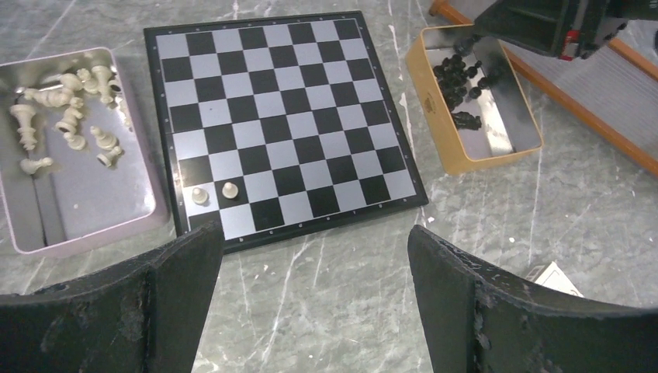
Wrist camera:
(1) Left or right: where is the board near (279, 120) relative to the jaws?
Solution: From what I can see, left.
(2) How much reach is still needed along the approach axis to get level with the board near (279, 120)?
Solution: 230mm ahead.
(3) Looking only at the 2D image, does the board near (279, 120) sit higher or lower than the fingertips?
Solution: In the 2D image, the board near (279, 120) appears higher than the fingertips.
